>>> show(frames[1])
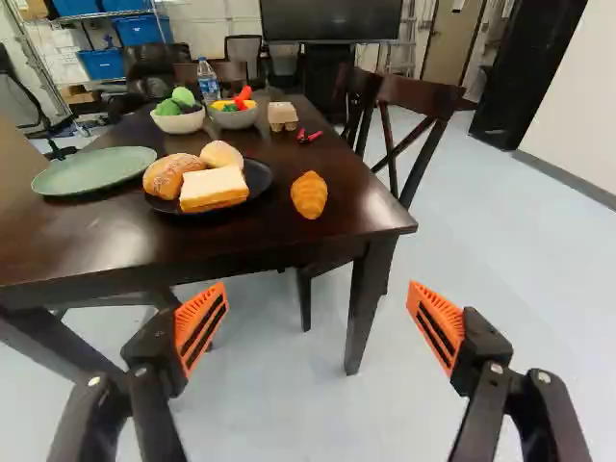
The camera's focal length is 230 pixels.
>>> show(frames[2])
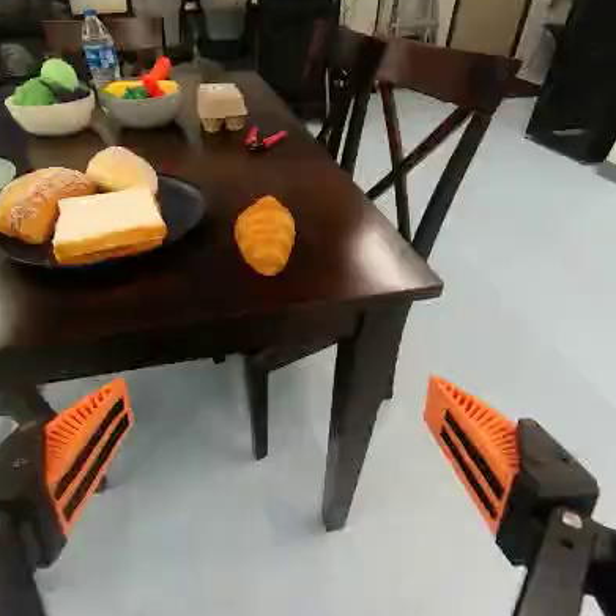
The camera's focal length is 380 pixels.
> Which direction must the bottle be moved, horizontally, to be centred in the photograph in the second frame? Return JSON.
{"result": "right"}
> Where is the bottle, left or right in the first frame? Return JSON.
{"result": "left"}
